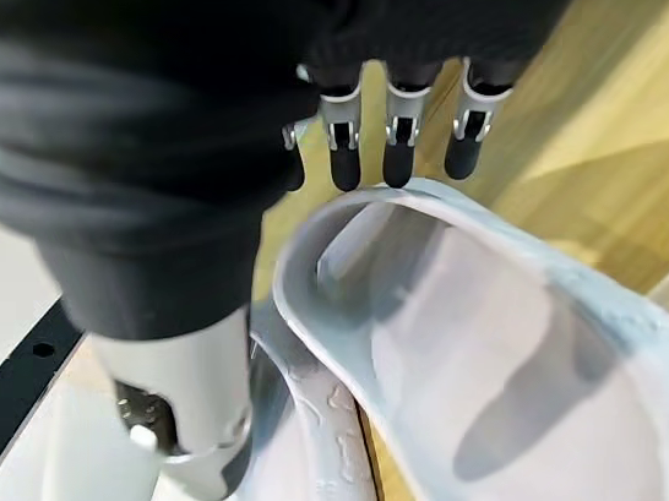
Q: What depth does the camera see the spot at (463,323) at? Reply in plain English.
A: The camera is 16.1cm from the spot at (463,323).
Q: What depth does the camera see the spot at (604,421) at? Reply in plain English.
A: The camera is 11.1cm from the spot at (604,421).
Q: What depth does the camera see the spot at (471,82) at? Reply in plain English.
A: The camera is 12.1cm from the spot at (471,82).
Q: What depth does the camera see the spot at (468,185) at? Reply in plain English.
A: The camera is 22.2cm from the spot at (468,185).
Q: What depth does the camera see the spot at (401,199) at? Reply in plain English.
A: The camera is 16.3cm from the spot at (401,199).
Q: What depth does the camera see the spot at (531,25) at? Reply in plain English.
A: The camera is 7.4cm from the spot at (531,25).
